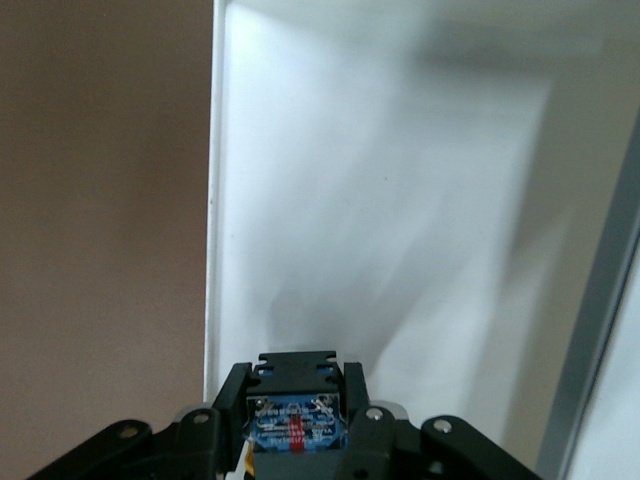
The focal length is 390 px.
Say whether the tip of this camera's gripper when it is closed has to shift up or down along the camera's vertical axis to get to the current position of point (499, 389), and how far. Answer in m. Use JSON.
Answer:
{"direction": "down", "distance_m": 0.034}

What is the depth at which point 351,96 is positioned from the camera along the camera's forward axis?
19.6 centimetres

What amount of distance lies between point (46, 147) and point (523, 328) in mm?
414

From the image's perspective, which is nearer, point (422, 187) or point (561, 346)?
point (422, 187)

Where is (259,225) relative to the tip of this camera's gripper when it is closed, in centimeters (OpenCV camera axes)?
(-2.4, -6.9, 5.3)

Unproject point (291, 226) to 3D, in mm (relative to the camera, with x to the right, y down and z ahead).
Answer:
(-17, -8, 215)

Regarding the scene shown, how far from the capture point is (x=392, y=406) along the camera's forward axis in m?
0.224

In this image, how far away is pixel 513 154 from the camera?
0.207m

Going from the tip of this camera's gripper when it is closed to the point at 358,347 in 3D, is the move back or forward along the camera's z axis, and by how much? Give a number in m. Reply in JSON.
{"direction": "forward", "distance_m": 0.070}

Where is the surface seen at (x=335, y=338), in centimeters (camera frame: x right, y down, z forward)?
(0.8, 5.8, 23.1)

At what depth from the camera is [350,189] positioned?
0.209 meters

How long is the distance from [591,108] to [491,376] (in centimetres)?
16.3

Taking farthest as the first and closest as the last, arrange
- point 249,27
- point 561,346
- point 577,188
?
1. point 561,346
2. point 577,188
3. point 249,27

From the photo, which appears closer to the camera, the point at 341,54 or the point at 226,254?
the point at 341,54

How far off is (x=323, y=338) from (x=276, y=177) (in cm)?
9.8

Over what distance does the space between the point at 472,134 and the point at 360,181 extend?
6.4cm

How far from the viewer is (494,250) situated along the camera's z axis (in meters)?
0.221

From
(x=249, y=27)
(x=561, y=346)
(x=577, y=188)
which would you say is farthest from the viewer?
(x=561, y=346)

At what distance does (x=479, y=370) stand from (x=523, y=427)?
0.054 m

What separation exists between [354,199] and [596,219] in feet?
0.455

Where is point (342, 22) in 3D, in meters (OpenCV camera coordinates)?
(0.010, -0.107, 0.188)

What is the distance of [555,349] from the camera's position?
0.775 feet

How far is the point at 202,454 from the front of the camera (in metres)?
0.092

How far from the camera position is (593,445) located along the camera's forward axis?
24.1 centimetres

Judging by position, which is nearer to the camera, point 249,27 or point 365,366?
point 249,27

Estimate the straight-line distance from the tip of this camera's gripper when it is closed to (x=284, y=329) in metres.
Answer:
0.068

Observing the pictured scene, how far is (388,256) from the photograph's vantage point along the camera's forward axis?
8.64 inches
